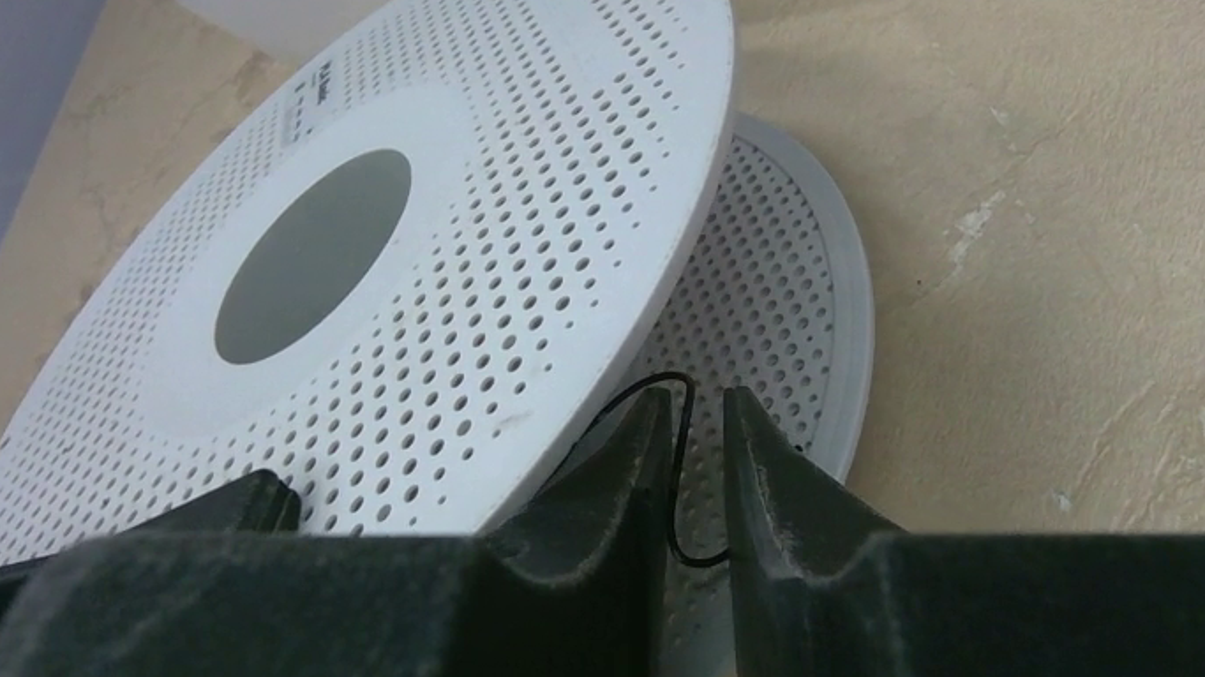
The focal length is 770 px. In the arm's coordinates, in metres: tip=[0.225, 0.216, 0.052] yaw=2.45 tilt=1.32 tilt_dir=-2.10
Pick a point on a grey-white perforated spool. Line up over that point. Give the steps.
Grey-white perforated spool: at (510, 110)
Spot straight below the gripper: (695, 402)
Offset right in the image ≈ -0.018 m
Offset up in the image ≈ 0.051 m
Image right, in the arm's axes = (cos(yaw), sin(yaw)) = (cos(2.45), sin(2.45)) = (-0.770, 0.638)
Image up, in the arm's axes = (-sin(yaw), cos(yaw)) = (-0.638, -0.770)
Move = offset right × image right + offset up × image up = -0.018 × (-0.770, 0.638) + 0.051 × (-0.638, -0.770) = (-0.019, -0.051) m
Goal = tip + move = (0.225, 0.216) + (-0.019, -0.051) = (0.206, 0.165) m
Distance to move = √((-0.019)² + (-0.051)²) = 0.054 m
Lined up before the move (within 0.02 m)? 0.054 ≥ 0.02, so no
